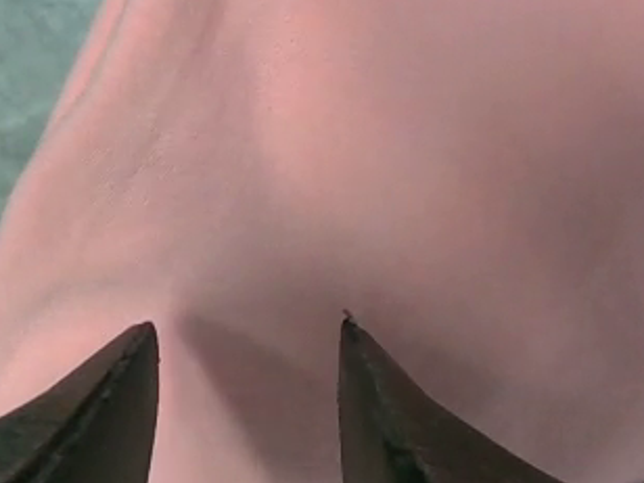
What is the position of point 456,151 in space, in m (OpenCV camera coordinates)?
(0.022, -0.015, 0.138)

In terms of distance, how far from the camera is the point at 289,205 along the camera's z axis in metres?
0.146

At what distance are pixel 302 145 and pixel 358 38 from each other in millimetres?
20

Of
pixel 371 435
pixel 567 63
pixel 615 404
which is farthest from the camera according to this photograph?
pixel 615 404

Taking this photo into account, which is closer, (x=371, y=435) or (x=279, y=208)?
(x=371, y=435)

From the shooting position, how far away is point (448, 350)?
0.152 metres

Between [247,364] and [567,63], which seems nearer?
[567,63]

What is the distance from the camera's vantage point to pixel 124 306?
0.539 feet

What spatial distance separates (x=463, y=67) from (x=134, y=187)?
63mm

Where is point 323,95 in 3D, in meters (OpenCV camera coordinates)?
(0.000, -0.025, 0.138)

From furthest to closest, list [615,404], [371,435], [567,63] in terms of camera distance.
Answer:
[615,404] → [567,63] → [371,435]

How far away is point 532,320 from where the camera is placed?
0.486 feet

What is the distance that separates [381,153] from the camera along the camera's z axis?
0.460 feet

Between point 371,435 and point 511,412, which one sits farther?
point 511,412

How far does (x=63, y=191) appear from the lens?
0.529 ft

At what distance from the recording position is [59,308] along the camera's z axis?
0.560 feet

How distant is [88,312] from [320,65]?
0.237ft

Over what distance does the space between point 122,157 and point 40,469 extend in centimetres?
8.1

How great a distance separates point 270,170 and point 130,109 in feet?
0.095

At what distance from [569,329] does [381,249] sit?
0.119 feet

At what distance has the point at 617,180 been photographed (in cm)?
13.8

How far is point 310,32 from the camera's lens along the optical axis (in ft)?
0.444

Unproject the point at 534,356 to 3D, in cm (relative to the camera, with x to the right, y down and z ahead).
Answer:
(3.8, 2.1, 15.1)
